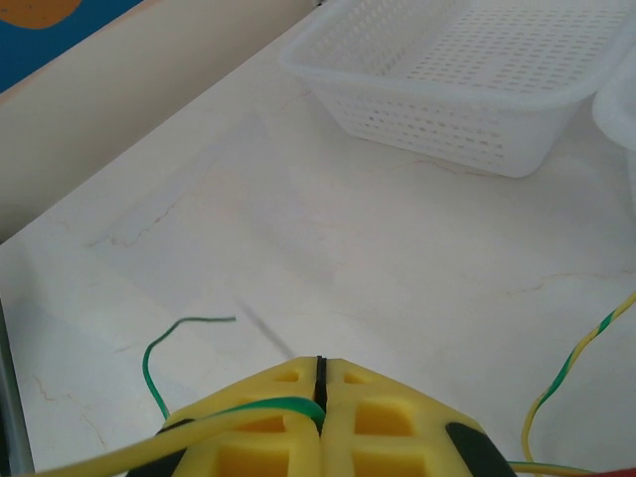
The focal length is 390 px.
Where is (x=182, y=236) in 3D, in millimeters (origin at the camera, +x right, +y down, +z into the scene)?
(-142, -3, 415)

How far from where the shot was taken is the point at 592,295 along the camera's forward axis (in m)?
0.24

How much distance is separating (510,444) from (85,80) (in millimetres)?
670

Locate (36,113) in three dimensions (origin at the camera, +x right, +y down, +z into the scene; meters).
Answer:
(-0.399, -0.178, 0.551)

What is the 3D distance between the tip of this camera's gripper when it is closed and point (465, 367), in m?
0.18

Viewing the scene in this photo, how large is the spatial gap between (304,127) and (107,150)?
369 millimetres

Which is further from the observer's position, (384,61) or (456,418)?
(384,61)

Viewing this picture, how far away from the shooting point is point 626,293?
0.779ft

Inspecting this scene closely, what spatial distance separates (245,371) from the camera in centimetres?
29.2

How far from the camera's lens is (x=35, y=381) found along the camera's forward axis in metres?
0.36

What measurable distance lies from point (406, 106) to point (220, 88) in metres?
0.40

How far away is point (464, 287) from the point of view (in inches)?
10.83

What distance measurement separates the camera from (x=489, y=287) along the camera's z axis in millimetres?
269

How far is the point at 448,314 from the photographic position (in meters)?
0.27

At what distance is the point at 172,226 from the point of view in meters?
0.43

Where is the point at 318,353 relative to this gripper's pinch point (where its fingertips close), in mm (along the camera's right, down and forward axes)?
(0, 49, 188)

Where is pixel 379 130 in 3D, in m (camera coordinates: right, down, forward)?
(0.059, -0.100, 0.363)

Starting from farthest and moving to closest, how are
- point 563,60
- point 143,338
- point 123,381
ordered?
1. point 563,60
2. point 143,338
3. point 123,381

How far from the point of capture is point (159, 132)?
0.58m

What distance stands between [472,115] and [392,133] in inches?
3.94

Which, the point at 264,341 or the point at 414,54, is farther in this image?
the point at 414,54

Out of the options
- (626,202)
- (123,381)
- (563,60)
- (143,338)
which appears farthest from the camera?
(563,60)

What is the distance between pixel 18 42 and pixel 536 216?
2.106ft

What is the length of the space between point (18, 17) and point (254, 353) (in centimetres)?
53.8

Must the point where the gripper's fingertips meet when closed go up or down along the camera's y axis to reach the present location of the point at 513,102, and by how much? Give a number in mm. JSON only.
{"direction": "up", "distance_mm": 111}

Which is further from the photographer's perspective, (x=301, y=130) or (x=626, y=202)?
(x=301, y=130)

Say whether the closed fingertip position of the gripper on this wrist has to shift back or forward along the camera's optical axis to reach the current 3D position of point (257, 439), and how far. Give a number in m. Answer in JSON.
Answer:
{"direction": "back", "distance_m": 0.034}
